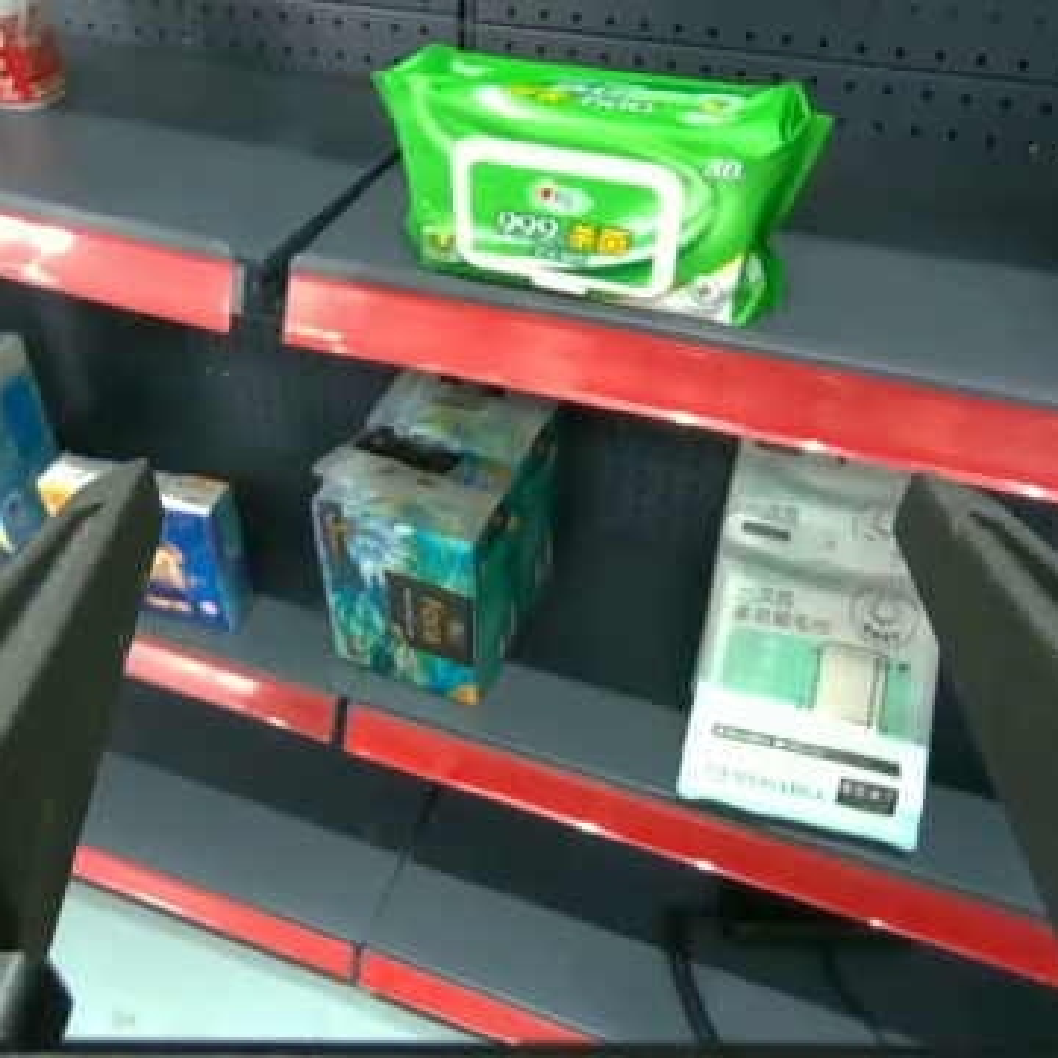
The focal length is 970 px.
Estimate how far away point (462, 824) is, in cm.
108.3
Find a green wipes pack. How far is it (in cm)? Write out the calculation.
Location: (598, 177)
Edge pixels: (401, 167), (790, 207)
Size in the image = √((790 - 401)² + (207 - 167)²) = 391 px
Actual size ≈ 19.0 cm
Distance = focal length × actual size / size in the image = 970 × 19.0 / 391 = 47.1 cm
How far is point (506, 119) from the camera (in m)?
0.45
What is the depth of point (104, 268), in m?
0.56
